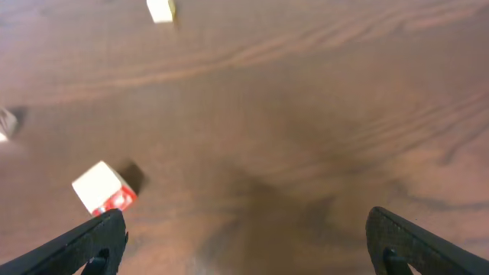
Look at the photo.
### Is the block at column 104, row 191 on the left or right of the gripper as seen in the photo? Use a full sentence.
Compared with the jaws, the block at column 104, row 191 is off to the left.

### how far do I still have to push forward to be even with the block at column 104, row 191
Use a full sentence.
Counting only the direction the gripper points, the block at column 104, row 191 is ahead of the jaw tips by 8.8 cm.

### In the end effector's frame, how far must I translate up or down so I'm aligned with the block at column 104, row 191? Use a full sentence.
The up/down move of the end effector in its own frame that lines it up with the block at column 104, row 191 is 5.0 cm down.

